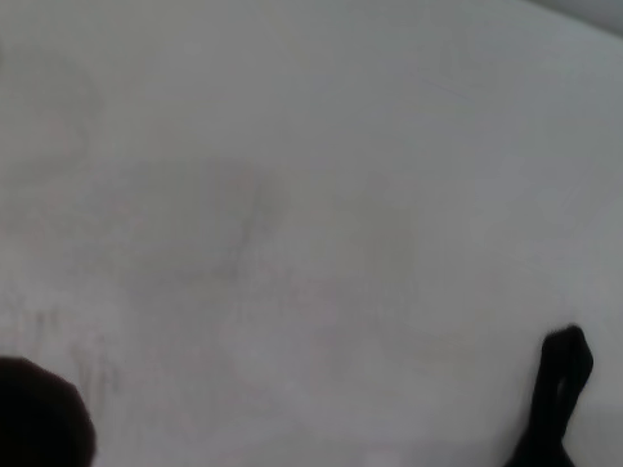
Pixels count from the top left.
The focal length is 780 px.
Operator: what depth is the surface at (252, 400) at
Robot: 29.5 centimetres
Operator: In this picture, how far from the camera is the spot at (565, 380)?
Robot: 30.2 centimetres
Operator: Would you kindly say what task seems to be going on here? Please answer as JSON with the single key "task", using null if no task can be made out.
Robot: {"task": null}
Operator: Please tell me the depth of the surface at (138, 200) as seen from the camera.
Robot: 33.8 centimetres
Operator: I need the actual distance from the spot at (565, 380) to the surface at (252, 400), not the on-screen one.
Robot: 12.0 centimetres
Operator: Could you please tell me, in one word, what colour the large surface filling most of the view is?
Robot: Grey
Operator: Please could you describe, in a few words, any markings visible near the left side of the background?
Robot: Faint smudges and streaks
